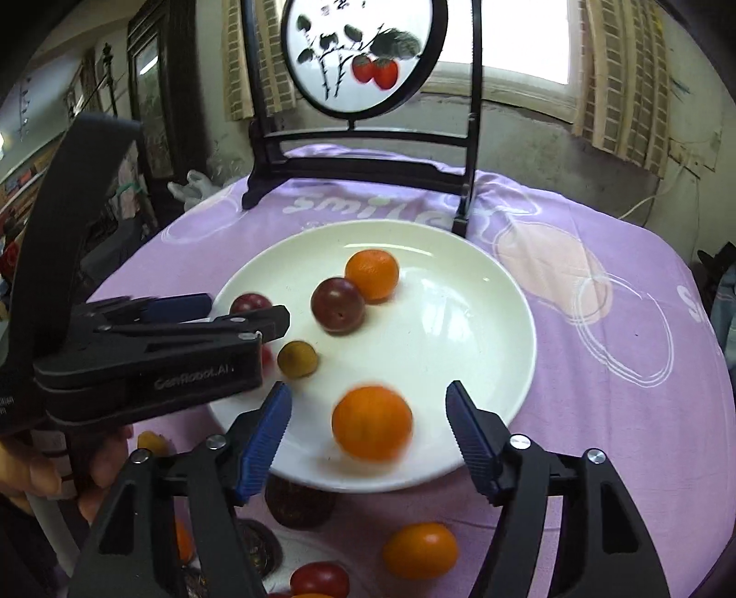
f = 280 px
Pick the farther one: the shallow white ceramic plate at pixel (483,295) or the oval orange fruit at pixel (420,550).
The shallow white ceramic plate
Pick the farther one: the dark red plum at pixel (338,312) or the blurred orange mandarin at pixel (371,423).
The dark red plum
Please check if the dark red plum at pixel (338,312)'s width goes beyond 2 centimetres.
Yes
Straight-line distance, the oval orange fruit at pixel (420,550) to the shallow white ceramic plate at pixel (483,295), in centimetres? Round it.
About 20 centimetres
